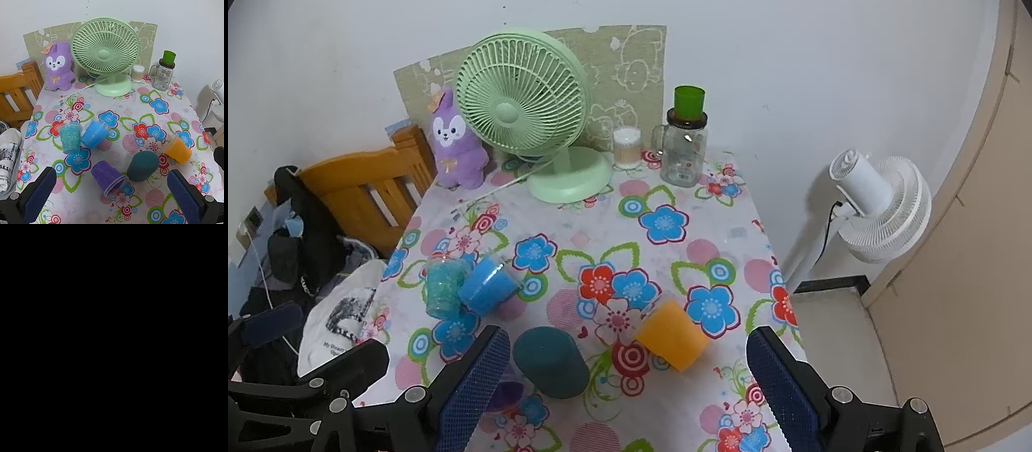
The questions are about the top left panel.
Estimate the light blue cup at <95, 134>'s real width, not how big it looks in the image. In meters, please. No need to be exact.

0.08 meters.

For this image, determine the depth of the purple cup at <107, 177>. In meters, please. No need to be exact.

0.30 meters.

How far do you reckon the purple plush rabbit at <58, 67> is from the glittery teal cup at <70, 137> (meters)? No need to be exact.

0.32 meters.

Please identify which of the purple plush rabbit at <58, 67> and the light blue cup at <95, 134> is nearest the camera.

The light blue cup.

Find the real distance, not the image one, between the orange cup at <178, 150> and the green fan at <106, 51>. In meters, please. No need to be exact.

0.35 meters.

